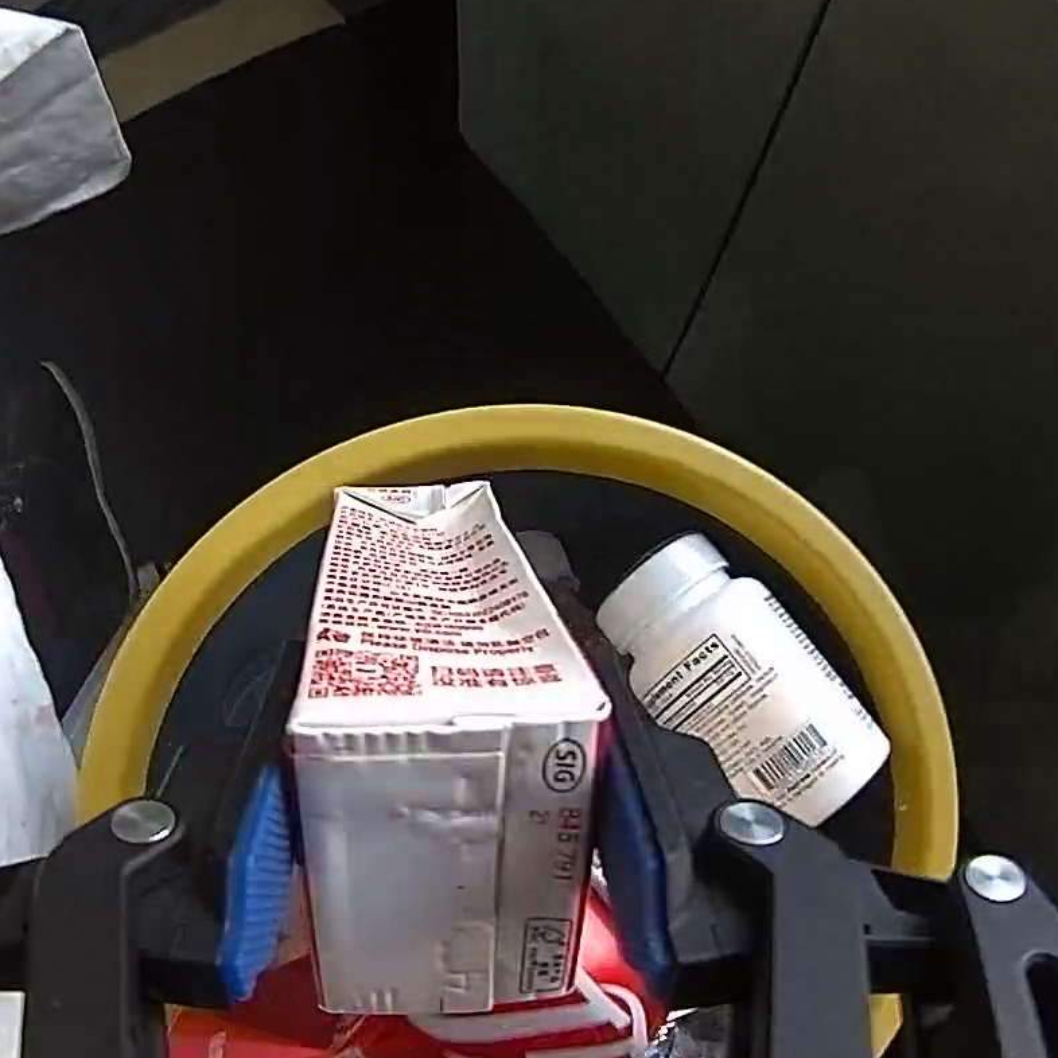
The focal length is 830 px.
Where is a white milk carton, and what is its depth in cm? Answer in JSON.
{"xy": [447, 710], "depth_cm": 9.1}
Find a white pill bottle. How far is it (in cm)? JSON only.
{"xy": [723, 666], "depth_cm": 18.7}
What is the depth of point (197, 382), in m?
0.935
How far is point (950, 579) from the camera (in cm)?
55.3
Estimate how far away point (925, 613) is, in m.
0.608
